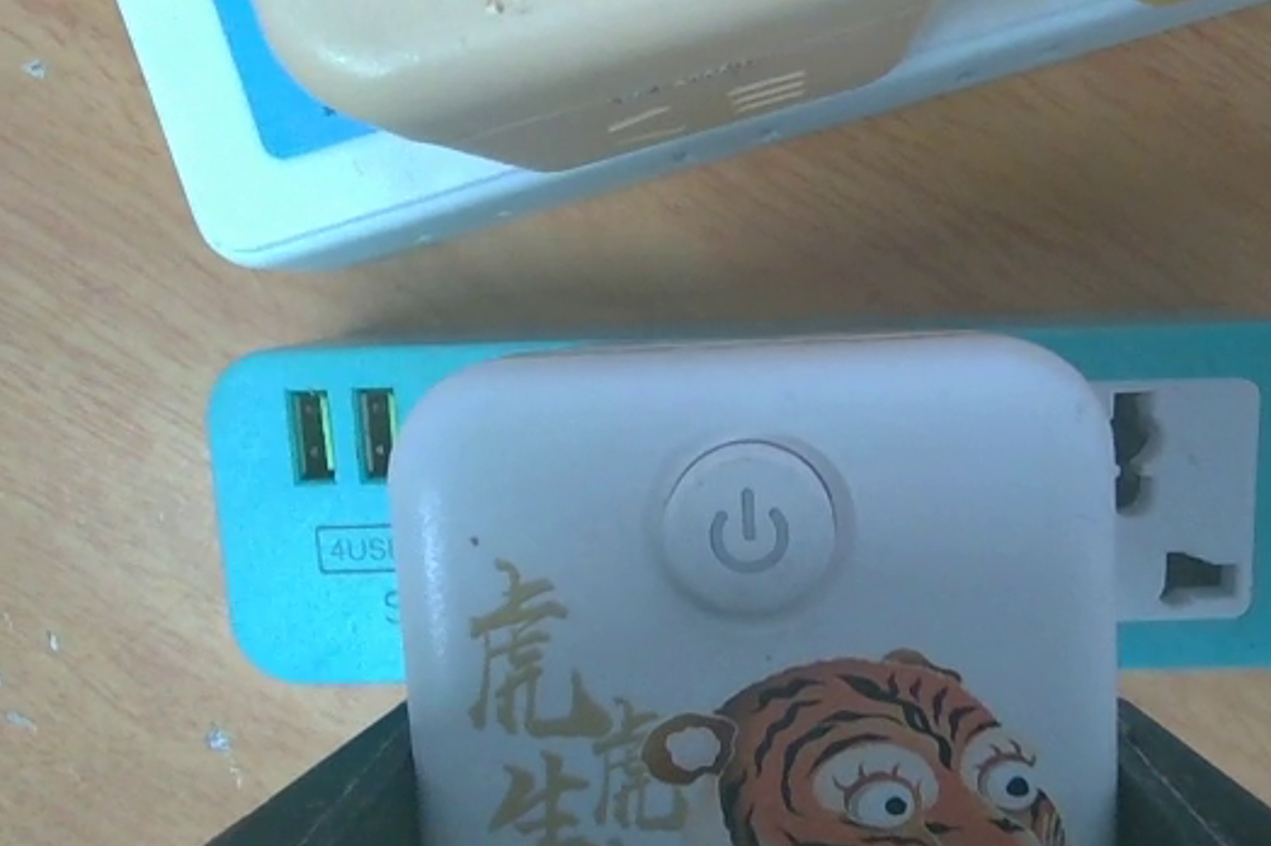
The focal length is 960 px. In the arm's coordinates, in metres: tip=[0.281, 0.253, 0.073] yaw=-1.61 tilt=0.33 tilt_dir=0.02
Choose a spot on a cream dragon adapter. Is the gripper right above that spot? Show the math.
Cream dragon adapter: pixel (544, 3)
Where the gripper would land: (773, 747)
Error right in the image ≈ -0.016 m
Error up in the image ≈ 0.065 m
Image right, in the arm's axes = (cos(yaw), sin(yaw)) = (cos(-1.61), sin(-1.61)) = (-0.039, -0.999)
Image up, in the arm's axes = (-sin(yaw), cos(yaw)) = (0.999, -0.039)
Move = error right × image right + error up × image up = -0.016 × (-0.039, -0.999) + 0.065 × (0.999, -0.039) = (0.066, 0.013) m
New position = tip + move = (0.281, 0.253) + (0.066, 0.013) = (0.347, 0.266) m
Distance to move = √(0.066² + 0.013²) = 0.067 m
Lined up (within 0.02 m)? 0.067 ≥ 0.02, so no
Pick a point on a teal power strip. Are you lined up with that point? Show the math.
Teal power strip: pixel (301, 418)
Where the gripper would land: (773, 747)
Error right in the image ≈ -0.066 m
Error up in the image ≈ 0.028 m
Image right, in the arm's axes = (cos(yaw), sin(yaw)) = (cos(-1.61), sin(-1.61)) = (-0.039, -0.999)
Image up, in the arm's axes = (-sin(yaw), cos(yaw)) = (0.999, -0.039)
Move = error right × image right + error up × image up = -0.066 × (-0.039, -0.999) + 0.028 × (0.999, -0.039) = (0.031, 0.065) m
New position = tip + move = (0.281, 0.253) + (0.031, 0.065) = (0.312, 0.318) m
Distance to move = √(0.031² + 0.065²) = 0.072 m
Lined up (within 0.02 m)? 0.072 ≥ 0.02, so no
